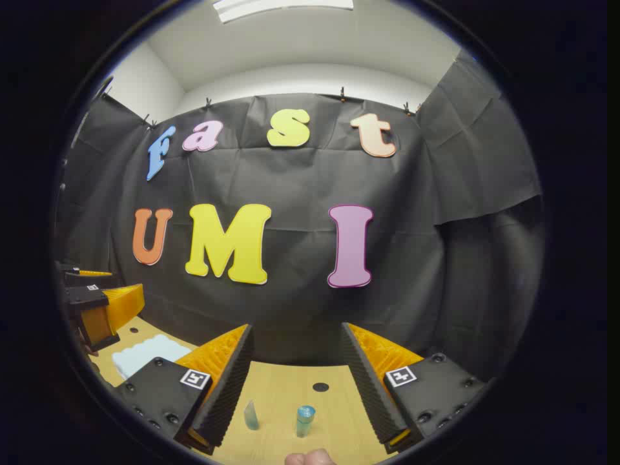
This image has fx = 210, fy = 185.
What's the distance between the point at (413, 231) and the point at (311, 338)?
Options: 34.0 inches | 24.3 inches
24.3 inches
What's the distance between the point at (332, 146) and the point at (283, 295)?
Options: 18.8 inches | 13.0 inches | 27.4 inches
27.4 inches
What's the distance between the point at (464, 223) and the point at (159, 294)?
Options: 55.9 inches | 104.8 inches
55.9 inches
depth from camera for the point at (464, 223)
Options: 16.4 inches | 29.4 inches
29.4 inches
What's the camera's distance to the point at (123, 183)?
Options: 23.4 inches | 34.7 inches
34.7 inches
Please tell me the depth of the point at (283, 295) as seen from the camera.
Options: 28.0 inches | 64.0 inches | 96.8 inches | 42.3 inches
28.0 inches
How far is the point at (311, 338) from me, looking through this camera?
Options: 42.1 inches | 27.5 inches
27.5 inches
